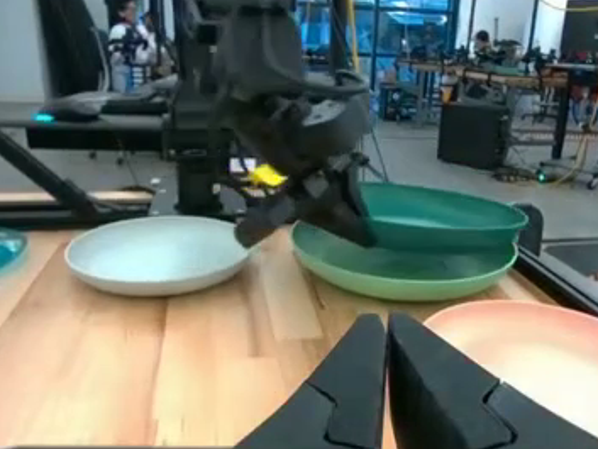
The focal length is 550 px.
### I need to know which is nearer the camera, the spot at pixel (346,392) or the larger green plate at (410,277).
spot at pixel (346,392)

